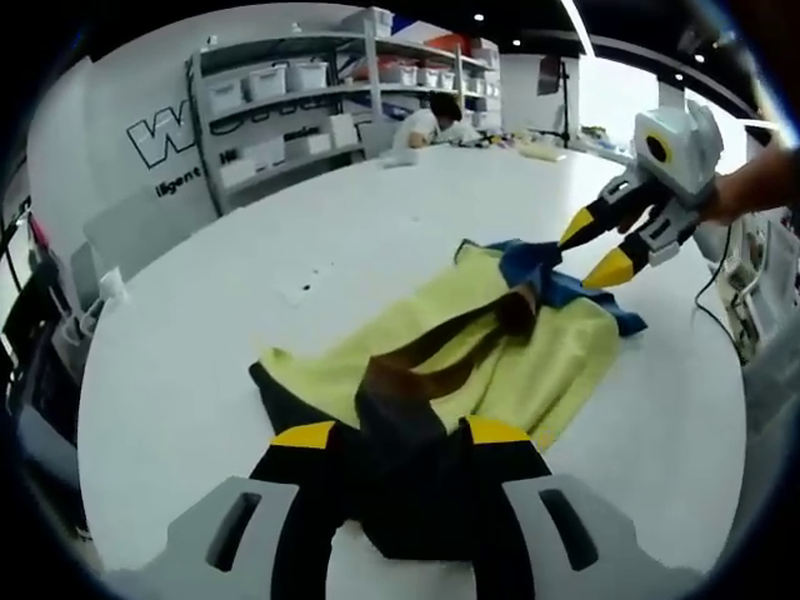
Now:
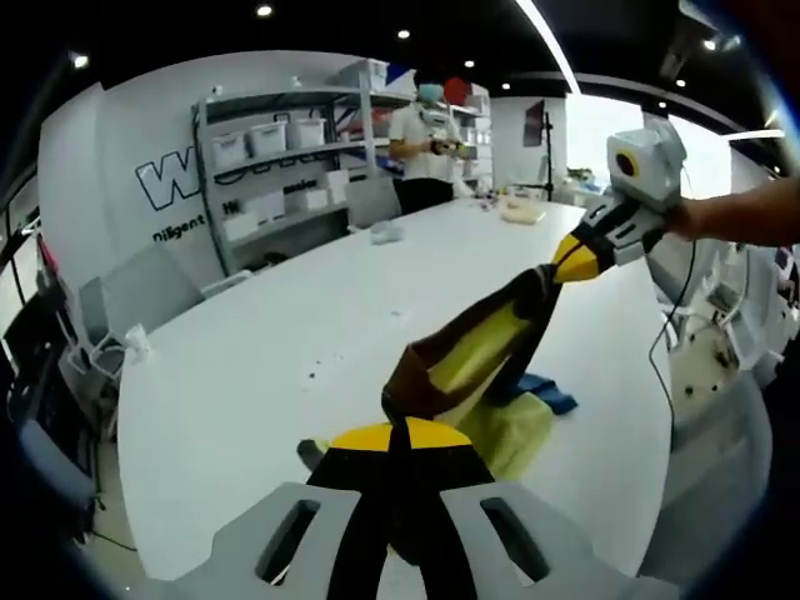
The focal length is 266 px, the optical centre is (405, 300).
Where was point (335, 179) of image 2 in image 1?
[339, 123]
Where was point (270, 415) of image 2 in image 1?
[245, 346]
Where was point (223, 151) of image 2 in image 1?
[218, 98]
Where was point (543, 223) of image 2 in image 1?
[564, 163]
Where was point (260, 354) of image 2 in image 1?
[243, 275]
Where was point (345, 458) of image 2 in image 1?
on the gripper
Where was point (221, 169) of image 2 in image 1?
[217, 115]
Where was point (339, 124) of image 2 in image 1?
[342, 71]
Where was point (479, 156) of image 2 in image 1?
[488, 108]
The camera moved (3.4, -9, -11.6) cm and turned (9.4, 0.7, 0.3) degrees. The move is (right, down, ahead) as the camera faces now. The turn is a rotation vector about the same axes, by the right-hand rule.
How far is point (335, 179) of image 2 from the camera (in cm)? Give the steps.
Match in image 1: (339, 123)
Lens distortion: too large to triangulate
Depth ≈ 217.8 cm
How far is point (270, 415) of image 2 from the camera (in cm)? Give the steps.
Match in image 1: (245, 346)
Lens distortion: too large to triangulate
Depth ≈ 35.3 cm
